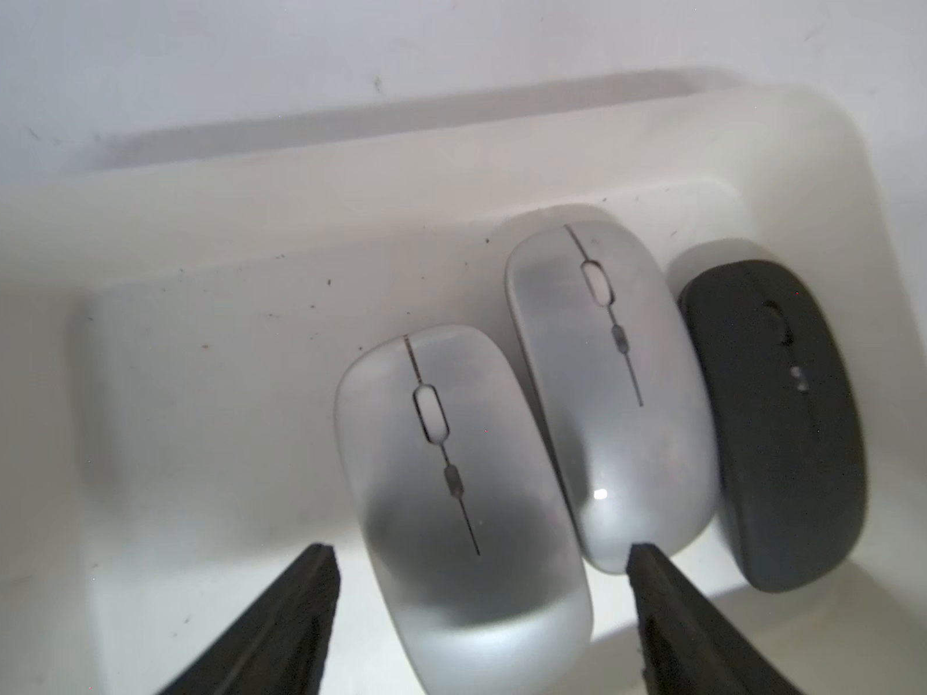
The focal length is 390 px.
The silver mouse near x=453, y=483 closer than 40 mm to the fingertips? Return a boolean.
true

